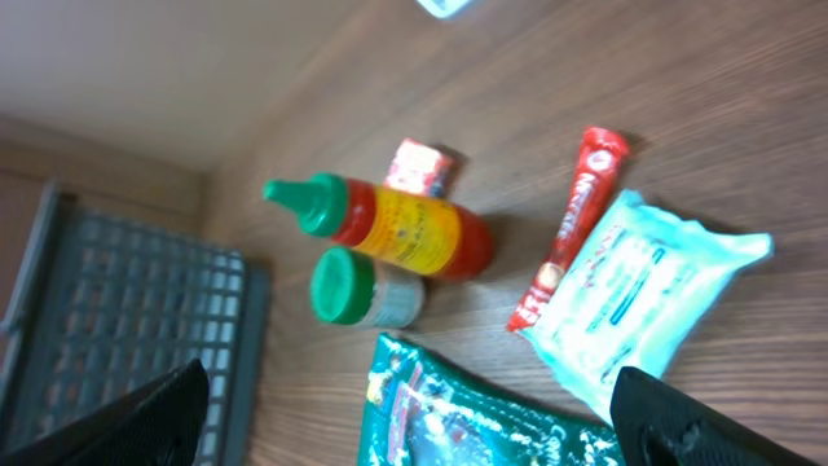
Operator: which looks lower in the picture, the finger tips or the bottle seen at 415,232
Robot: the finger tips
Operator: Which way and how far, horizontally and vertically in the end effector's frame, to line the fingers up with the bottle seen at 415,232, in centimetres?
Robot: right by 0.3 cm, down by 4.7 cm
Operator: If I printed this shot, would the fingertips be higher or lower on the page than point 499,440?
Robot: higher
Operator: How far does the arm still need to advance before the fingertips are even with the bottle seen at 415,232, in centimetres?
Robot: 18.7 cm
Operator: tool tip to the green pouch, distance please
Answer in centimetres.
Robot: 24.9 cm
